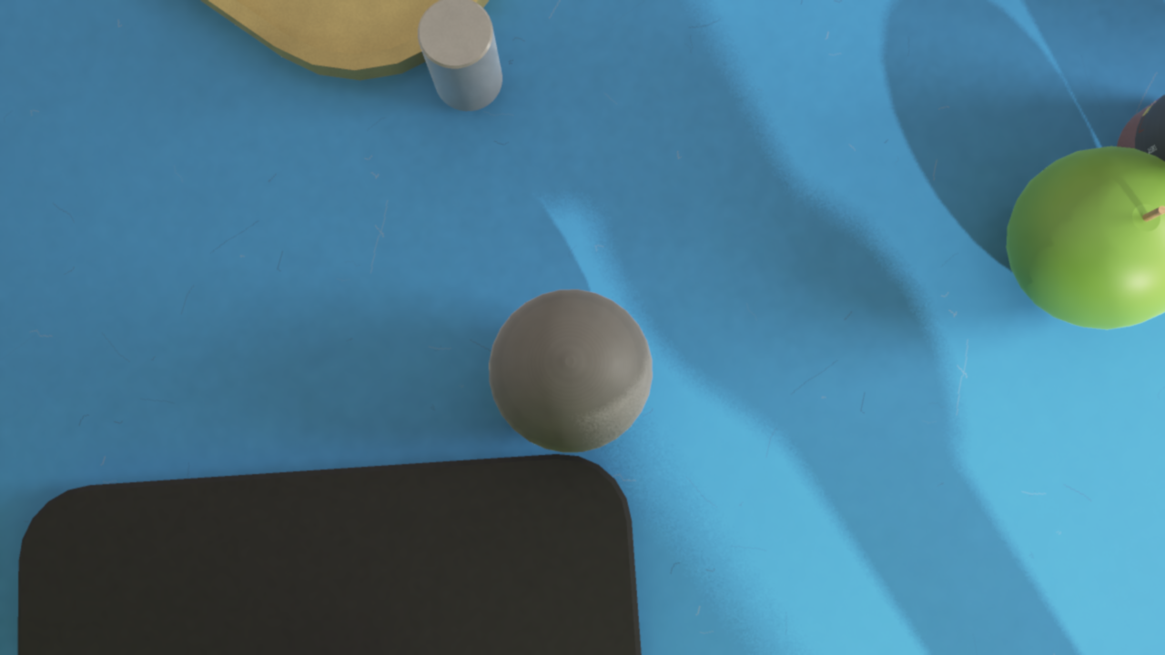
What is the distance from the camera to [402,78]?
0.426 metres

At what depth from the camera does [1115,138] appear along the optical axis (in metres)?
0.421

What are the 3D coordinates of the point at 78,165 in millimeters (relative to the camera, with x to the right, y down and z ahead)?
(-194, -63, 421)

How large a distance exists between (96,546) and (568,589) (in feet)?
0.555

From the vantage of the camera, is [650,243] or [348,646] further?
[650,243]

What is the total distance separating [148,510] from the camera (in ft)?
1.285

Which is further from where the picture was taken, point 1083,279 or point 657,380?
point 657,380

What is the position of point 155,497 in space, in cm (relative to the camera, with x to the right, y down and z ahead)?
(-15.3, 6.1, 39.2)

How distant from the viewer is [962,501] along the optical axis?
401 millimetres

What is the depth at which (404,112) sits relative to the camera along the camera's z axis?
42.4cm

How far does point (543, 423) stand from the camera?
35.9 cm

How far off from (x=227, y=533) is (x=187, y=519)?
0.60 inches

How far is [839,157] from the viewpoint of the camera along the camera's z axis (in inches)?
16.55

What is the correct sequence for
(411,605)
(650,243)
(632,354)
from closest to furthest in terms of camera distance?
(632,354)
(411,605)
(650,243)

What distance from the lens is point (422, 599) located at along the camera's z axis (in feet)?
1.269

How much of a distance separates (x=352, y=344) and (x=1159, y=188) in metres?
0.285

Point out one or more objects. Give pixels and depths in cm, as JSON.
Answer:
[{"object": "cylinder", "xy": [460, 54], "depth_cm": 38.0}]

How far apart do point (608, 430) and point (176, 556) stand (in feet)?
0.533
